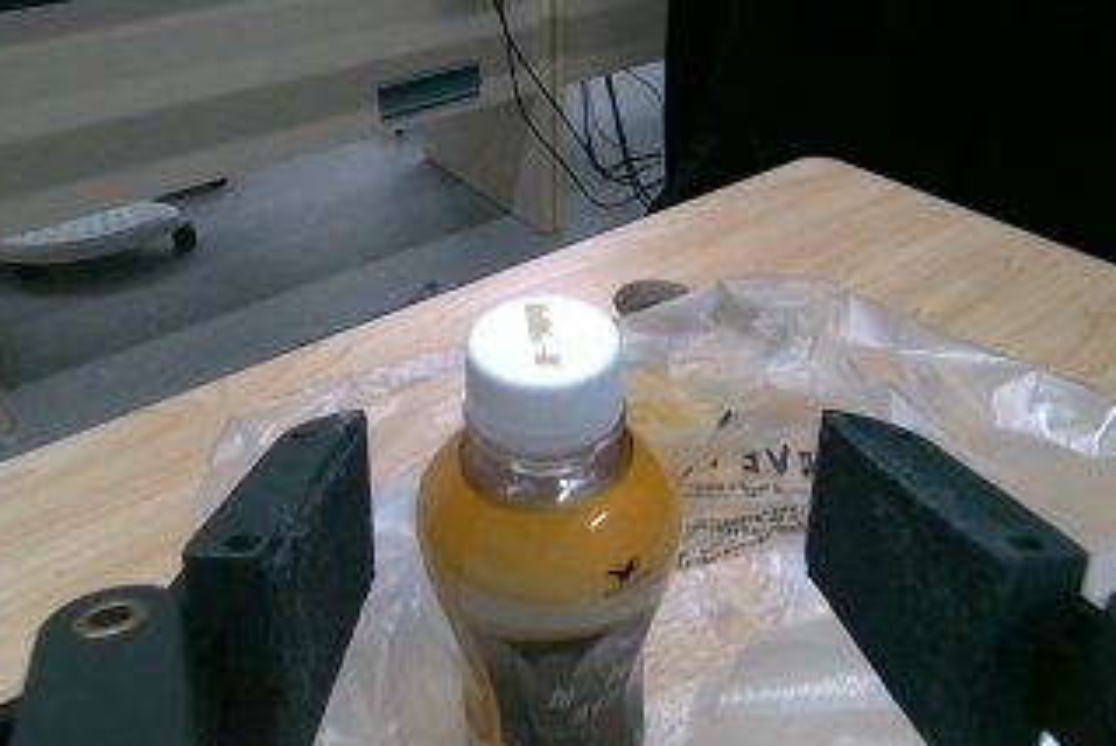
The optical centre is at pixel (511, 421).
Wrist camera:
Compute the position of the bottle relative to the camera in inches. Axis convention: x forward, y right, z down. (5.8, 0.3, 0.7)
